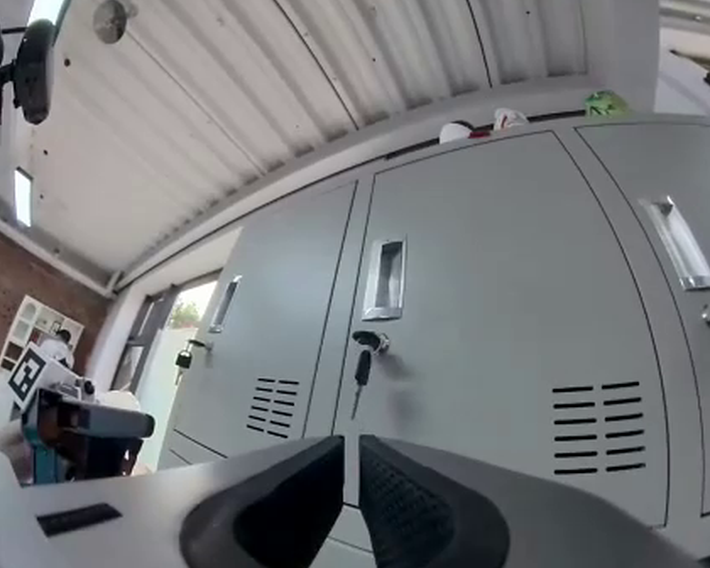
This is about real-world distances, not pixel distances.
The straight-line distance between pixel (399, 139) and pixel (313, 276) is 114.7cm.
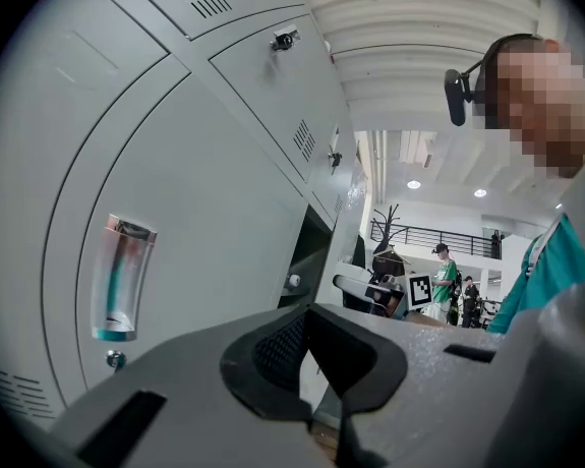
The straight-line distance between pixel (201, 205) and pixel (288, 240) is 17.4cm.
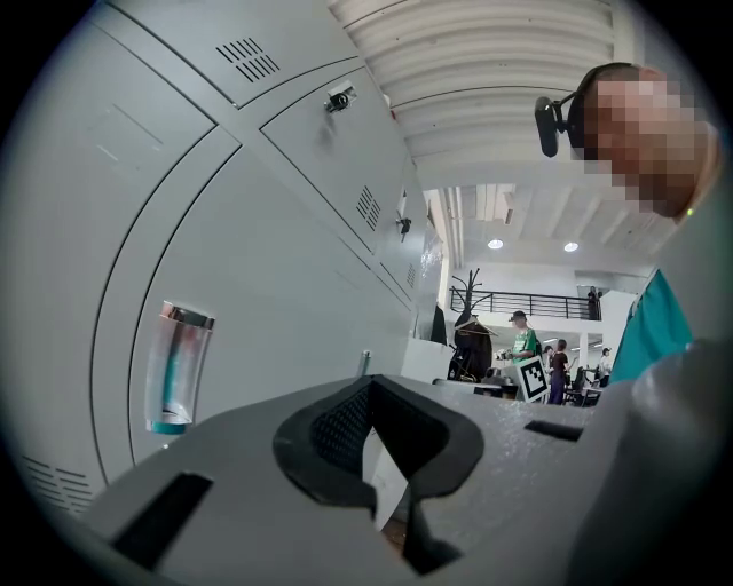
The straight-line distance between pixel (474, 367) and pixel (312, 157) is 155.4cm.
